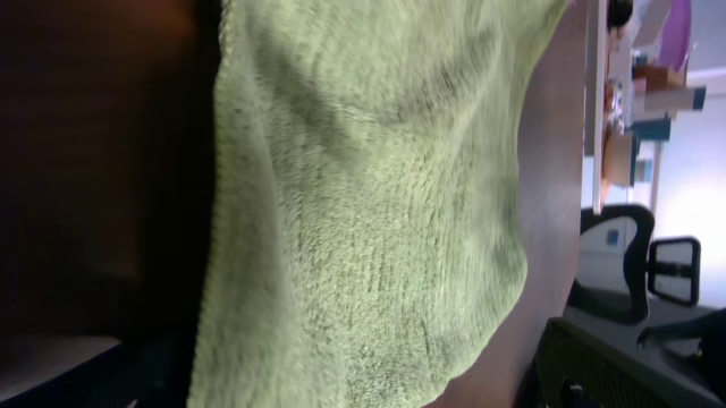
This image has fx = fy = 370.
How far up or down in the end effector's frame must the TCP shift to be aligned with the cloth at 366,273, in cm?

2.5 cm down

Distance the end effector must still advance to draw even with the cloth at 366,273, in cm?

6.0 cm

